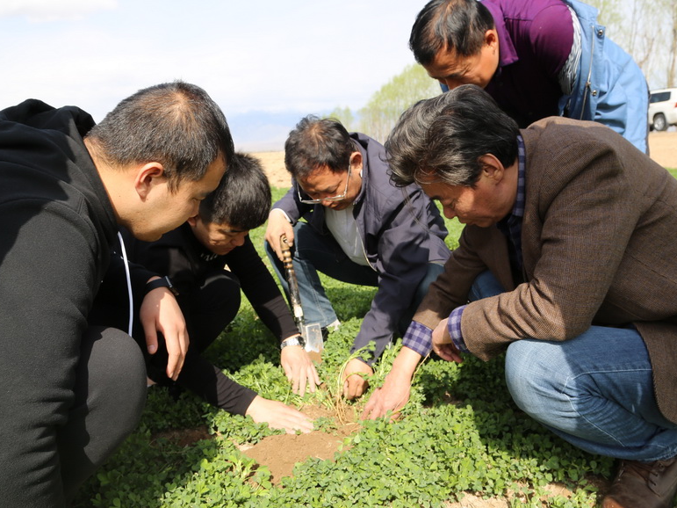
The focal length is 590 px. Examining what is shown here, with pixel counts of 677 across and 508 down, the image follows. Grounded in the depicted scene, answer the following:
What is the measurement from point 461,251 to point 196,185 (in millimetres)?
1458

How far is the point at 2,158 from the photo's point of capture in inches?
70.7

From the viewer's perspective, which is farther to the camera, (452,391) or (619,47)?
(619,47)

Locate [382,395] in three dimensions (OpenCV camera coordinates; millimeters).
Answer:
(222, 720, 2993)

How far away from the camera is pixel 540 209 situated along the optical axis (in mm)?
2255

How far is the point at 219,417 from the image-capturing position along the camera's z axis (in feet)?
9.88

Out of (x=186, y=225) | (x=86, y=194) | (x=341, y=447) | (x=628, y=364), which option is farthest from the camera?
(x=186, y=225)

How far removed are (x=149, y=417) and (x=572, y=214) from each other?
2.29 meters

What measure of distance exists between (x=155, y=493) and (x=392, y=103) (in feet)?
159

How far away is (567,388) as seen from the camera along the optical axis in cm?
221

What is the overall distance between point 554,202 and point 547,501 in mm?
1207

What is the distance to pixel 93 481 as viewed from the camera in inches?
98.5

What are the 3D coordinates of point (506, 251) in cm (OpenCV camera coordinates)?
(76, -1, 269)

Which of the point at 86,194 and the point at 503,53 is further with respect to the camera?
the point at 503,53

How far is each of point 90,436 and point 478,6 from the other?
10.1 feet

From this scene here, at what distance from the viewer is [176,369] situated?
8.23 feet

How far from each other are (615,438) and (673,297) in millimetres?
595

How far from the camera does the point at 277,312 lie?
3.68 meters

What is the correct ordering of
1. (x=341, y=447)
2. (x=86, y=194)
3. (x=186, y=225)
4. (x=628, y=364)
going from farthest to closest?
1. (x=186, y=225)
2. (x=341, y=447)
3. (x=628, y=364)
4. (x=86, y=194)

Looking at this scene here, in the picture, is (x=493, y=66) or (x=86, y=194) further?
(x=493, y=66)

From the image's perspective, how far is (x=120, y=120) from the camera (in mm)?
2046

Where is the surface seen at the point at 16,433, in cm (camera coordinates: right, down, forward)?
(-89, 49, 161)

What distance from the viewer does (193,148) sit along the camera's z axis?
2.05m
